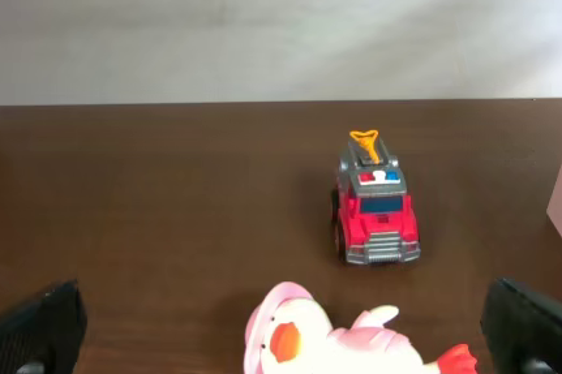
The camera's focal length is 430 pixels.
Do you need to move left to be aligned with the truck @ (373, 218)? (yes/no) No.
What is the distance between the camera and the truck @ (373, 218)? 32.6 cm.
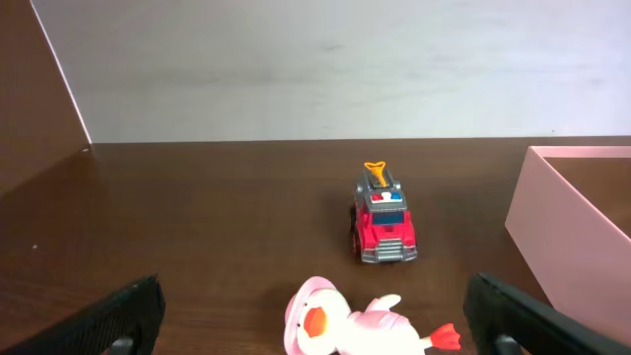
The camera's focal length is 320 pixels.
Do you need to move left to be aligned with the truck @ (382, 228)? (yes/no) No.
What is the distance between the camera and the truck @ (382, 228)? 32.6 cm.
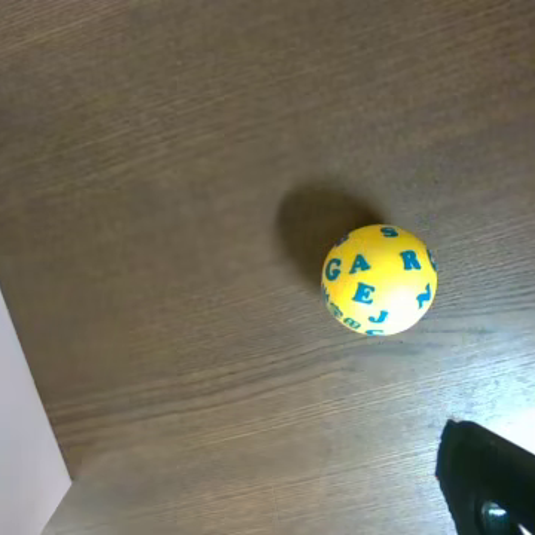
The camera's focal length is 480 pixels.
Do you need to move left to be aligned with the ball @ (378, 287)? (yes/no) No.
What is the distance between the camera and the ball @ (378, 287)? 26.1 cm.
